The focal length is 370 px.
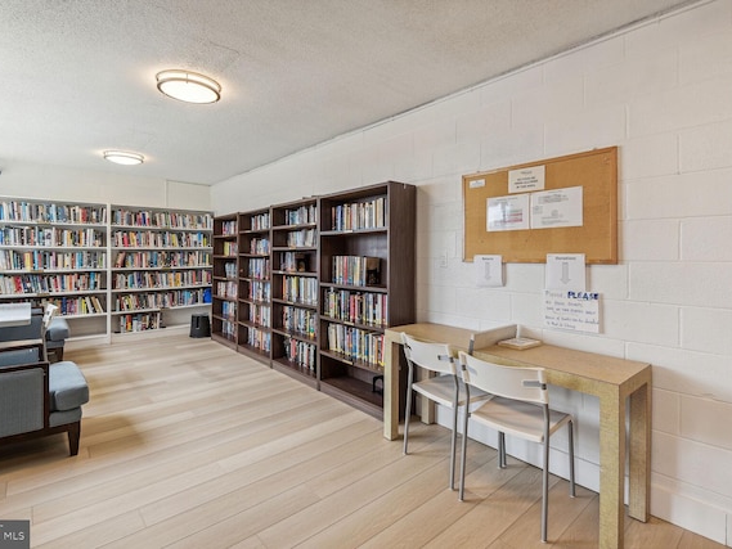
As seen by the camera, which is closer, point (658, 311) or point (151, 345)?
point (658, 311)

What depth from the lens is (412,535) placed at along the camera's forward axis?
5.69 feet

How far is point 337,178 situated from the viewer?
381 cm

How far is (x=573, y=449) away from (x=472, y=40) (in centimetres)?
238

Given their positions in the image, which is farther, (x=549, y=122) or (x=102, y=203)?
(x=102, y=203)

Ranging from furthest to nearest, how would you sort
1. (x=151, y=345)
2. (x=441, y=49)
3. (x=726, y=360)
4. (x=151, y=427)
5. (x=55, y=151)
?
(x=151, y=345), (x=55, y=151), (x=151, y=427), (x=441, y=49), (x=726, y=360)

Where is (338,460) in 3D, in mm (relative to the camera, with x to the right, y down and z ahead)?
(-179, 1203, 2360)

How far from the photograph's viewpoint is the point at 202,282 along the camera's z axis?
6146mm

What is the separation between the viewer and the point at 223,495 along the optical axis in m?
1.99

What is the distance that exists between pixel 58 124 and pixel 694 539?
5.42 meters

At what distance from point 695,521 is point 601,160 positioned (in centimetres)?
185

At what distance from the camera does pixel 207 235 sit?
6.26 meters

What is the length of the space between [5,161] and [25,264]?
1403 mm

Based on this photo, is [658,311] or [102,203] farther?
[102,203]

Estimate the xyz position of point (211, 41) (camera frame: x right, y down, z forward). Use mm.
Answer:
(-900, -1352, 2096)

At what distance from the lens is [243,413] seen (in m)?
3.02

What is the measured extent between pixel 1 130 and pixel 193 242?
279cm

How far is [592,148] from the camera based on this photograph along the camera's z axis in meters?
2.12

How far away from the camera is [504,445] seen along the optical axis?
2.40m

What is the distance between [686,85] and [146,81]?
3.24 m

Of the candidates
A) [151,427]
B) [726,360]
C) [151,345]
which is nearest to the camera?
[726,360]

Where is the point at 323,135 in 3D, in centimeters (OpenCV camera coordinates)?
(-44, -143, 376)

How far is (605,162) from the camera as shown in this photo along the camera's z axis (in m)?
2.07
